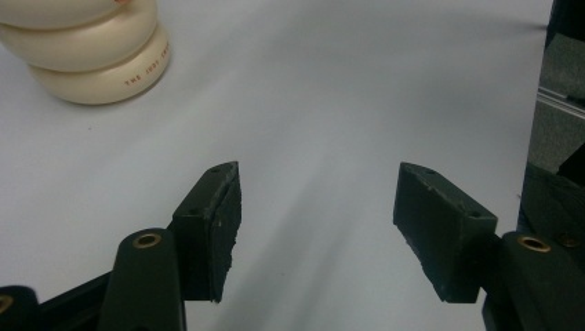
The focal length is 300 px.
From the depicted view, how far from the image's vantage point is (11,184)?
19.6 cm

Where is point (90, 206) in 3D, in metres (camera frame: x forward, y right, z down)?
(0.192, -0.131, 0.026)

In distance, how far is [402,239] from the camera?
194 millimetres

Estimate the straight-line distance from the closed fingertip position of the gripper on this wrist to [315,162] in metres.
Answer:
0.107

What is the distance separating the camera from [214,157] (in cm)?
21.6

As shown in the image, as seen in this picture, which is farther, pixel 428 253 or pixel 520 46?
pixel 520 46

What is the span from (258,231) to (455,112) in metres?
0.193

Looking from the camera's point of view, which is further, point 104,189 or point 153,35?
point 153,35

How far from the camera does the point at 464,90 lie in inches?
10.53

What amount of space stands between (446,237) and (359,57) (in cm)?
23.9

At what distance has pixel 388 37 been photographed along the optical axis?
29.7 centimetres

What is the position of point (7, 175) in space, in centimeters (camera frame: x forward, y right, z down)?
(19.9, -19.1, 0.7)

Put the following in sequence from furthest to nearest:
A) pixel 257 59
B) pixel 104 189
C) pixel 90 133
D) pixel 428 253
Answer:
1. pixel 257 59
2. pixel 90 133
3. pixel 104 189
4. pixel 428 253

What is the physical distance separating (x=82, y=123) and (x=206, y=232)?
213 mm

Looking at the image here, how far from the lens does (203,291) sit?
0.072 meters

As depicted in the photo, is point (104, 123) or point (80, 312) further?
point (104, 123)

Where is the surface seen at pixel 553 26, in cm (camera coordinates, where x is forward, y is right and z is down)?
(33.2, 29.1, -15.5)

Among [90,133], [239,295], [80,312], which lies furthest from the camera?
[90,133]

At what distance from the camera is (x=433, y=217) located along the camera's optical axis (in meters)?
0.080

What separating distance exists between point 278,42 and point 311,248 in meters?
0.196

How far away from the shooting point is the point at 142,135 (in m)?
0.221

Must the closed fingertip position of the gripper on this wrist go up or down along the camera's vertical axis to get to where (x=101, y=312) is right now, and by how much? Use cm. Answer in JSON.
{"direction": "down", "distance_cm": 1.7}

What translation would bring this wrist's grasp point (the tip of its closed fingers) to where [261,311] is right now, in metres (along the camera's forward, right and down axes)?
(0.054, -0.027, 0.074)

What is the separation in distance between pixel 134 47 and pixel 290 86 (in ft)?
0.392

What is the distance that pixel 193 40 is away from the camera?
0.909 ft

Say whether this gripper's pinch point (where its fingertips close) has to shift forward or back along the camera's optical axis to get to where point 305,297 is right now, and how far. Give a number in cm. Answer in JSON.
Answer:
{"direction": "forward", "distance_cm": 5.9}

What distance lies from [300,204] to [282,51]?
0.152 metres
